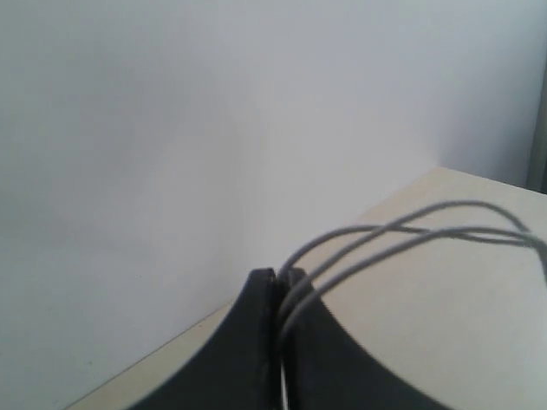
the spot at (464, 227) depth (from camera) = 0.762 m
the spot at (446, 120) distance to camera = 0.948 m
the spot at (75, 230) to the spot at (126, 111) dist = 0.145 m
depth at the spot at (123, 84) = 0.462 m
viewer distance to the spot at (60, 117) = 0.432 m
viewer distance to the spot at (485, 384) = 0.511 m
